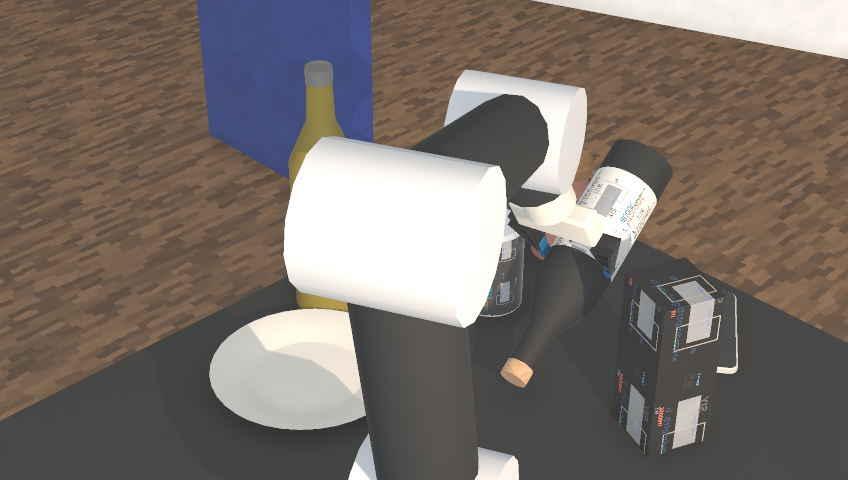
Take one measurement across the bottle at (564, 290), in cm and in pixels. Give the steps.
Real size ≈ 30.7 cm
Endpoints: (510, 382), (650, 148)
Apparent size = sqrt((650 - 510)^2 + (382 - 148)^2) = 273 px
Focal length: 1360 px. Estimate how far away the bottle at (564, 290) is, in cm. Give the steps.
Distance = focal length * real size / apparent size = 1360 * 30.7 / 273 = 152.9 cm
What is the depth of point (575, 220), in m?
1.386
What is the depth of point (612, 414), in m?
1.434
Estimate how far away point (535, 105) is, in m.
1.261
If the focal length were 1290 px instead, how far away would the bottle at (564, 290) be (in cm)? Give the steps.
Distance = focal length * real size / apparent size = 1290 * 30.7 / 273 = 145.1 cm
